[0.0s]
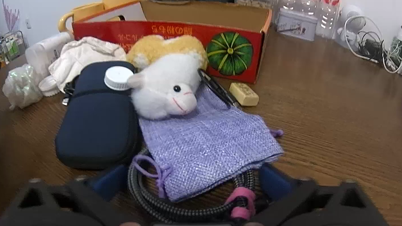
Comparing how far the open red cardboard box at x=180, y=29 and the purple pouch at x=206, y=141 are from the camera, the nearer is the purple pouch.
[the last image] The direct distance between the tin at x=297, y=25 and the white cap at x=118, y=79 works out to 47.7 cm.
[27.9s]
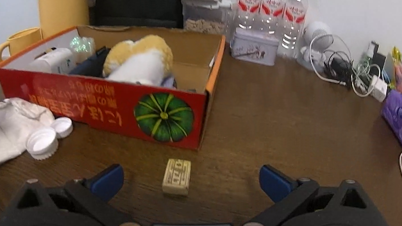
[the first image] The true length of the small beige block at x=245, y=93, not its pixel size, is 3.9 cm.
